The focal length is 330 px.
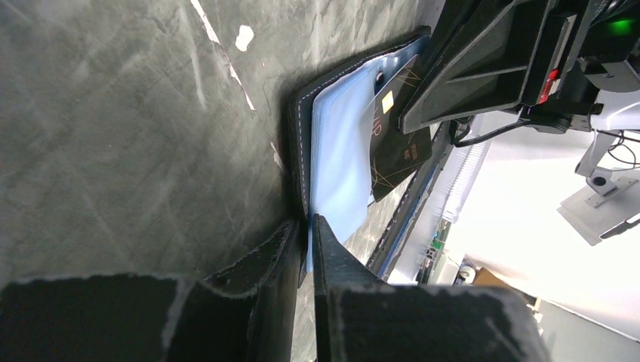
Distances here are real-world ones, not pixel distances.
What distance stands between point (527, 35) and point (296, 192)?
156 millimetres

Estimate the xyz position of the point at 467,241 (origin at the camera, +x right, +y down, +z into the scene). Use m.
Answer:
(0.966, 0.382, 2.112)

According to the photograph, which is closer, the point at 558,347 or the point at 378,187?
the point at 378,187

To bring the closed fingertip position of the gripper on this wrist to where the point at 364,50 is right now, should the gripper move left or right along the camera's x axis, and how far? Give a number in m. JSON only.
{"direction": "right", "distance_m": 0.028}

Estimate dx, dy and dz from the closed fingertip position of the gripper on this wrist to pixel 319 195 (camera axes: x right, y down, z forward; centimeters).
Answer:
(0.6, -1.2, -0.8)

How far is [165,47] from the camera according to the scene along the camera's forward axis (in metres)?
0.072

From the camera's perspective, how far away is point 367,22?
14.7 cm

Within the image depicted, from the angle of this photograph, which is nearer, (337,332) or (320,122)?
(337,332)

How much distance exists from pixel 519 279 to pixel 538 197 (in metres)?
1.113

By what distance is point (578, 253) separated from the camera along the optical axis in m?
1.627

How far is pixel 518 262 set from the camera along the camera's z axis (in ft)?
6.571

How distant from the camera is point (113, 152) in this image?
2.78 inches

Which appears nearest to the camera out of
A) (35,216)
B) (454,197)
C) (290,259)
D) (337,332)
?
(337,332)

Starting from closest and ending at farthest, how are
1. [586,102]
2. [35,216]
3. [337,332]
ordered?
1. [337,332]
2. [35,216]
3. [586,102]

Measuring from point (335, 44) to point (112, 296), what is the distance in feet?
0.400

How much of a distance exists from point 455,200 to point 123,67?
0.779 meters

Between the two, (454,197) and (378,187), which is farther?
(454,197)

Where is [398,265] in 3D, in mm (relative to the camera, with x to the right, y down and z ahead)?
(112, 116, 458)

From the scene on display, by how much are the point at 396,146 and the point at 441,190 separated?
45.3 cm

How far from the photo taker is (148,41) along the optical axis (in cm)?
6.9

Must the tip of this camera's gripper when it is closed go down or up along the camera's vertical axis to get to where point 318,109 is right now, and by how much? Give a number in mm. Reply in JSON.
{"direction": "up", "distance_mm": 44}

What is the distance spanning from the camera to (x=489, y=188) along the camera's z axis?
4.956 feet

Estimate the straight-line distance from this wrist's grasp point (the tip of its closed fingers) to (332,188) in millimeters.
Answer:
19

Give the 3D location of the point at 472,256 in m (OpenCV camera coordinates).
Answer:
(1.078, 0.518, 2.274)

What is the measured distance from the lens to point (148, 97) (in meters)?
0.073

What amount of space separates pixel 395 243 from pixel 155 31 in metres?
0.351

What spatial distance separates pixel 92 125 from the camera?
2.57 inches
